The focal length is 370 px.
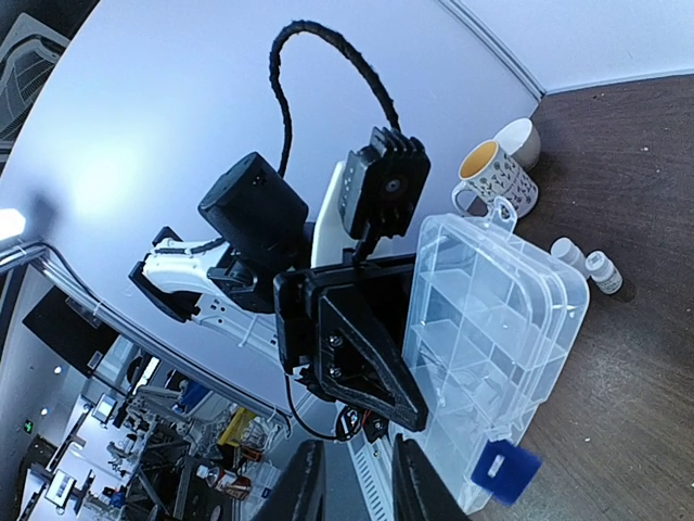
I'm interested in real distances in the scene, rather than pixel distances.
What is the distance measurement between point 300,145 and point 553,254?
51.4 cm

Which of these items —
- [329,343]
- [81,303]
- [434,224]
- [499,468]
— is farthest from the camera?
[81,303]

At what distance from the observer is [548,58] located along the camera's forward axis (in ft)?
2.111

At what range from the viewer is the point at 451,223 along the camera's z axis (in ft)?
0.408

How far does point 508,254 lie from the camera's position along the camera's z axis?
0.102 metres

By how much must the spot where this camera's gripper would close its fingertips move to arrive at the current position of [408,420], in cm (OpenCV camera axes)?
(2.3, 1.6, 5.7)

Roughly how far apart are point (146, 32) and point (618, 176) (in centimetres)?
89.7

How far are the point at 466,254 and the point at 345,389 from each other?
11.0 cm

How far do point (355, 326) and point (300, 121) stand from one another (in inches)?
24.26

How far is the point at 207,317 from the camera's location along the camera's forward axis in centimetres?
51.3

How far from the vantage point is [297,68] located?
671mm

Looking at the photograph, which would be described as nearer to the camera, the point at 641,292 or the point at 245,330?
the point at 641,292

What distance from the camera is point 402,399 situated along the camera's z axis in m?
0.150

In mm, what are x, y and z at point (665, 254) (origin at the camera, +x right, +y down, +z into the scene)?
(347, -4, 305)

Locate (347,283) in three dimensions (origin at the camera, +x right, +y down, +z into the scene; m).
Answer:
(-0.003, 0.013, 0.193)

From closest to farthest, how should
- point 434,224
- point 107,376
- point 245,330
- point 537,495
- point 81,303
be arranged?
point 434,224 → point 537,495 → point 245,330 → point 81,303 → point 107,376

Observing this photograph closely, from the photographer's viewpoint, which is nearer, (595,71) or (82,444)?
(595,71)

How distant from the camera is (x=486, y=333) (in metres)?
0.109

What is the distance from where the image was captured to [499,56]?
742 mm

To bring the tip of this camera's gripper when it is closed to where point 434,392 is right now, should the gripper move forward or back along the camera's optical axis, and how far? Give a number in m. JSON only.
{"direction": "forward", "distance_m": 0.047}

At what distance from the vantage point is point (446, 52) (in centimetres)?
72.4

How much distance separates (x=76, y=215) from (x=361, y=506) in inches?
30.83

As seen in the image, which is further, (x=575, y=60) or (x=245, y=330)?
(x=575, y=60)

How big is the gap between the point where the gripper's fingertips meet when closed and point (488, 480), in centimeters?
4.8

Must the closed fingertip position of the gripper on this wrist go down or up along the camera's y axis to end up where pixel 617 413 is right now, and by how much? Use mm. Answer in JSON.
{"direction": "down", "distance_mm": 93}

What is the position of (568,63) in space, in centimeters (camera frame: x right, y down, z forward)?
(45.6, -41.0, 60.9)

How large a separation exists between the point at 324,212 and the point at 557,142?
59.5 centimetres
